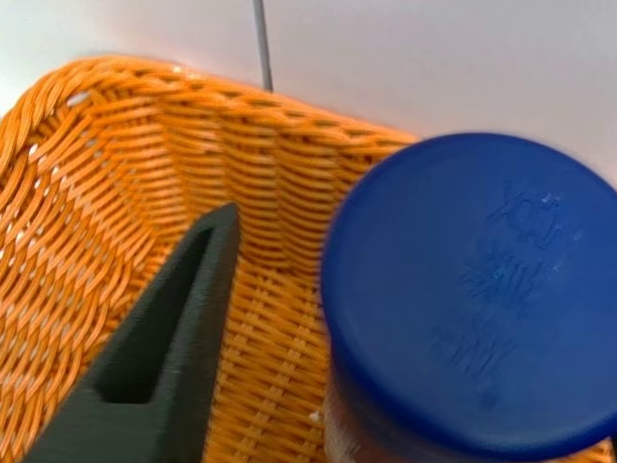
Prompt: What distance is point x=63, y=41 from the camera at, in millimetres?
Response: Roughly 252 mm from the viewpoint.

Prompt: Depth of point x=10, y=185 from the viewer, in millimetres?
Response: The depth is 223 mm.

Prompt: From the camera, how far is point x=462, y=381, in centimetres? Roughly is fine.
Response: 7 cm, roughly.

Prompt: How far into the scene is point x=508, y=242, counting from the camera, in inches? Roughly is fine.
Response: Roughly 3 in from the viewpoint.

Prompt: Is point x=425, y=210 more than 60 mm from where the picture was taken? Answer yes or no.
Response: yes

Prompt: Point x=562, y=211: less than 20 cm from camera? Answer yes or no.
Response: yes

